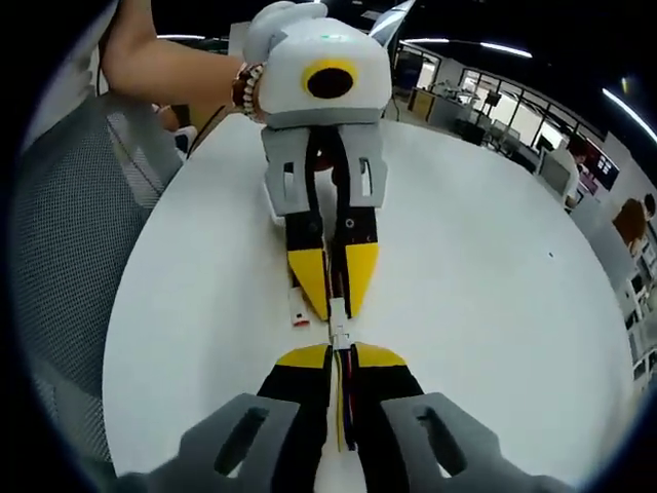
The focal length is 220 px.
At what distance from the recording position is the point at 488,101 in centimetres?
271.4

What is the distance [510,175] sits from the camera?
0.49 metres

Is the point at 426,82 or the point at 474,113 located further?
the point at 426,82

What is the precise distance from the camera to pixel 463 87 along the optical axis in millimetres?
3368

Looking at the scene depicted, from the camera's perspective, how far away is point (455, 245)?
208 mm

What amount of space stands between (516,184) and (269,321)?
68.6 cm

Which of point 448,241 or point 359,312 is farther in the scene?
point 448,241

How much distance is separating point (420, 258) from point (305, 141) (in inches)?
5.46

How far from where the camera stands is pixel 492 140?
3.25 metres

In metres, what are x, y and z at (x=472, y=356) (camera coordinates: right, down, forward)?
(0.106, 0.083, 0.129)

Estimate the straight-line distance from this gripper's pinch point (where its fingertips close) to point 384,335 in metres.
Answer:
0.02

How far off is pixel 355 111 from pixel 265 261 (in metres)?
0.12

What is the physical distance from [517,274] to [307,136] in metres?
0.27

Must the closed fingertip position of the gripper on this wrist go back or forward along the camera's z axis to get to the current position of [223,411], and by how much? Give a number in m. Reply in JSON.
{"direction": "back", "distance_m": 0.081}

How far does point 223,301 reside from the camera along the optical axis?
13.5cm

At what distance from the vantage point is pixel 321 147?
145 millimetres

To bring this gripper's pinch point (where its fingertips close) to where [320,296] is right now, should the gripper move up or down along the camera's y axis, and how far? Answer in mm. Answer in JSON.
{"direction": "up", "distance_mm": 27}

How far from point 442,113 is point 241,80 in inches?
189.92

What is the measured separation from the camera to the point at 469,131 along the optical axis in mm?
3365

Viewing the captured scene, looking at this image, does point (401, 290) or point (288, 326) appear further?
point (401, 290)

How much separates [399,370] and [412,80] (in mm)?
6025

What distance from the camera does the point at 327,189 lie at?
0.24m

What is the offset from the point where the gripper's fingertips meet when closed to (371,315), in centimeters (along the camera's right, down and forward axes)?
(1.3, -1.0, 1.8)

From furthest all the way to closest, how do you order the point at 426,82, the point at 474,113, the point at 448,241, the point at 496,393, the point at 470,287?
the point at 426,82 → the point at 474,113 → the point at 448,241 → the point at 470,287 → the point at 496,393

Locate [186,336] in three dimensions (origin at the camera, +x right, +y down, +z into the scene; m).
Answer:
(-0.101, 0.058, 0.112)

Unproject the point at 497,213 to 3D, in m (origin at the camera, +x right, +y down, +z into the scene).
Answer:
(0.266, -0.061, 0.283)

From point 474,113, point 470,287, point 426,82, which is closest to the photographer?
point 470,287
